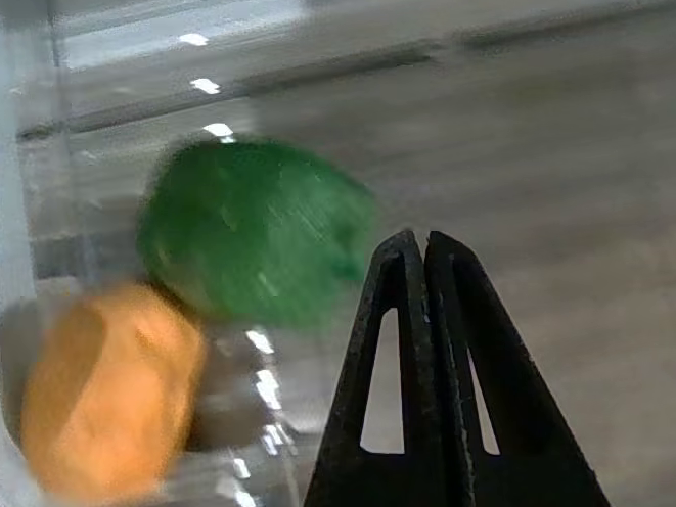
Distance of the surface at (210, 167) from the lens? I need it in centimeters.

Roughly 23.9 cm.

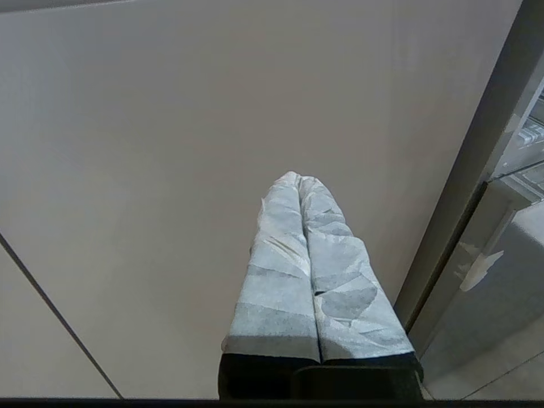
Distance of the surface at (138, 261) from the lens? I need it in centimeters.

Roughly 35.9 cm.

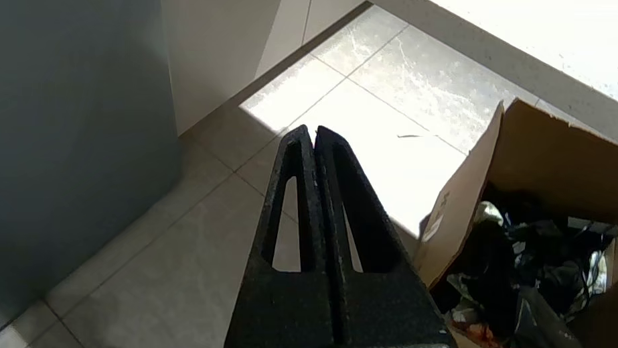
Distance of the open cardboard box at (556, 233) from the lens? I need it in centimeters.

Roughly 109.2 cm.

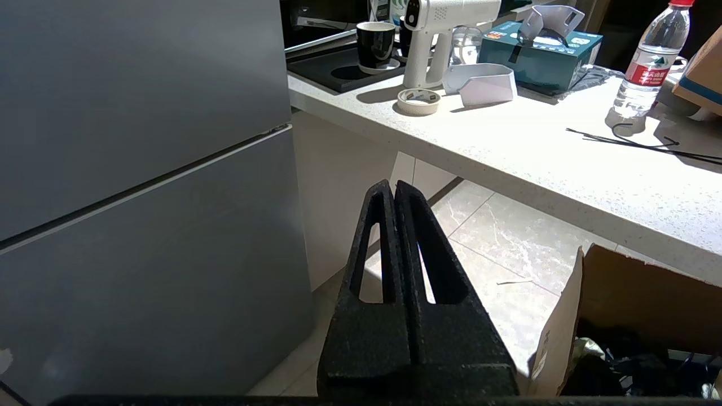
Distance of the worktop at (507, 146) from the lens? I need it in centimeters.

Roughly 57.0 cm.

